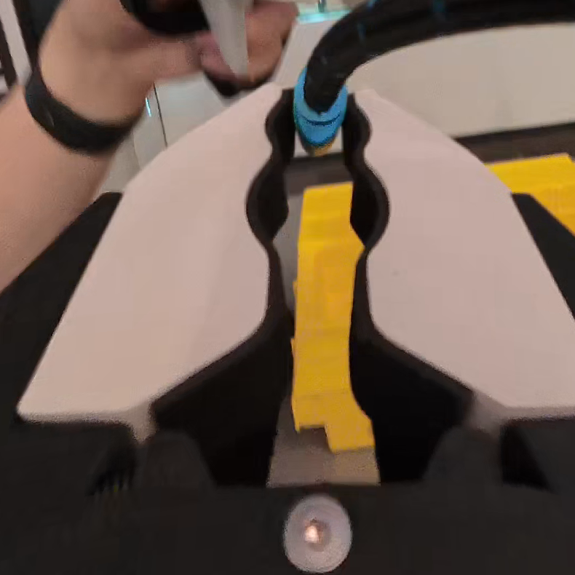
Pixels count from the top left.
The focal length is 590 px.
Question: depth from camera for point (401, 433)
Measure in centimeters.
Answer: 8 cm

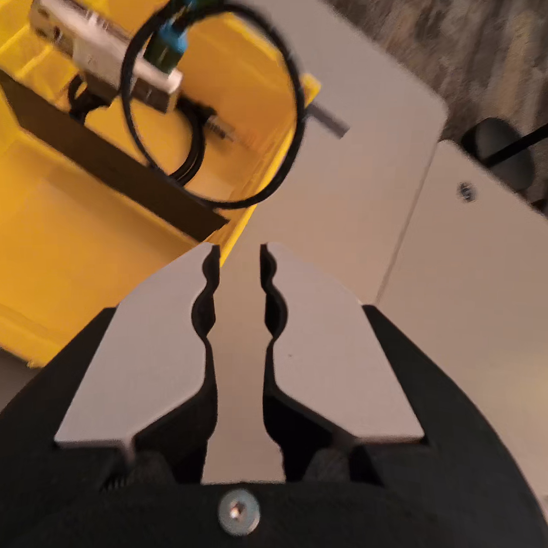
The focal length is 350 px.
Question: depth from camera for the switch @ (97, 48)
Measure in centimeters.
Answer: 19 cm

